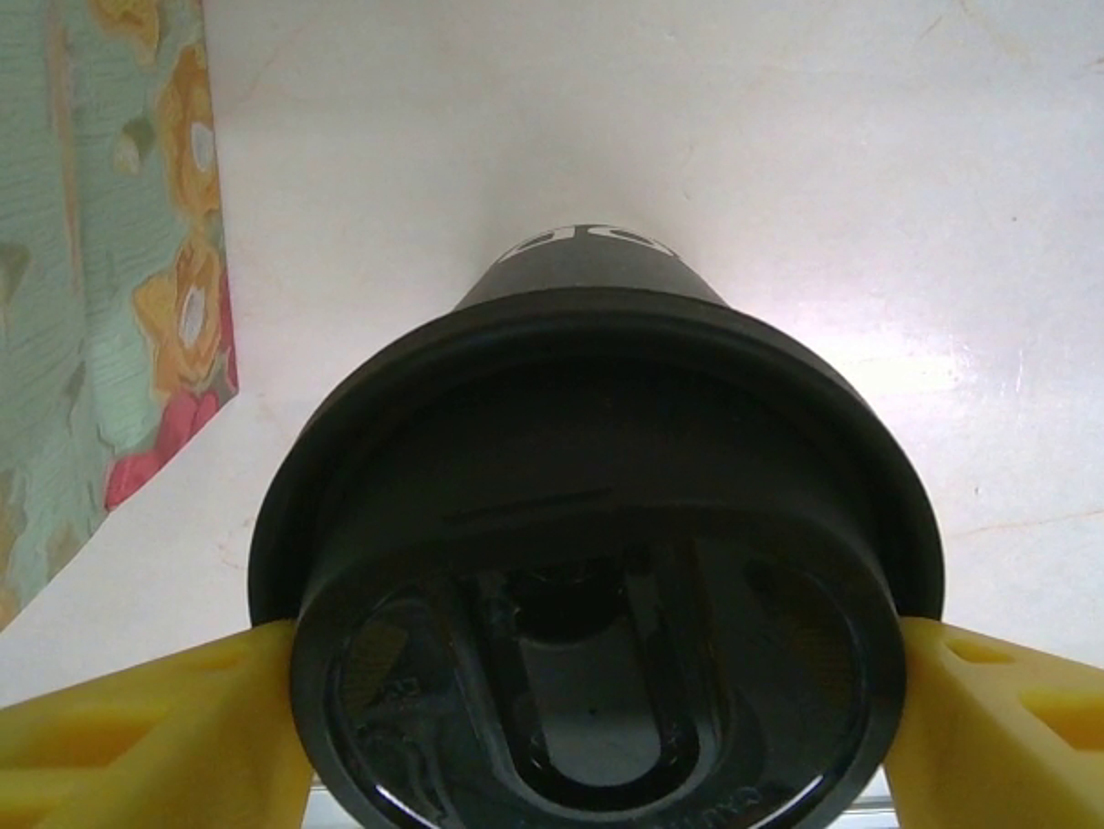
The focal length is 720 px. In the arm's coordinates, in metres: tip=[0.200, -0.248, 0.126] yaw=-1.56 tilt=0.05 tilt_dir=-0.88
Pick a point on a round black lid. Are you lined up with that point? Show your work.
Round black lid: at (593, 556)
Where the gripper would land: (597, 657)
Gap right in the image ~ -0.001 m
Gap up in the image ~ 0.028 m
Image right, in the arm's axes = (cos(yaw), sin(yaw)) = (cos(-1.56), sin(-1.56)) = (0.011, -1.000)
Image up, in the arm's axes = (-sin(yaw), cos(yaw)) = (1.000, 0.011)
Move = gap right * image right + gap up * image up = -0.001 * (0.011, -1.000) + 0.028 * (1.000, 0.011) = (0.028, 0.001) m
New position = tip + move = (0.200, -0.248) + (0.028, 0.001) = (0.228, -0.247) m
Distance to move = sqrt(0.028**2 + 0.001**2) = 0.028 m
Lined up (within 0.02 m)? 0.028 >= 0.02, so no
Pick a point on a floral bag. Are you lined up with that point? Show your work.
Floral bag: at (92, 227)
Where the gripper would land: (597, 657)
Gap right in the image ~ -0.083 m
Gap up in the image ~ 0.048 m
Image right, in the arm's axes = (cos(yaw), sin(yaw)) = (cos(-1.56), sin(-1.56)) = (0.011, -1.000)
Image up, in the arm's axes = (-sin(yaw), cos(yaw)) = (1.000, 0.011)
Move = gap right * image right + gap up * image up = -0.083 * (0.011, -1.000) + 0.048 * (1.000, 0.011) = (0.047, 0.084) m
New position = tip + move = (0.200, -0.248) + (0.047, 0.084) = (0.247, -0.164) m
Distance to move = sqrt(0.047**2 + 0.084**2) = 0.096 m
Lined up (within 0.02 m)? 0.096 >= 0.02, so no
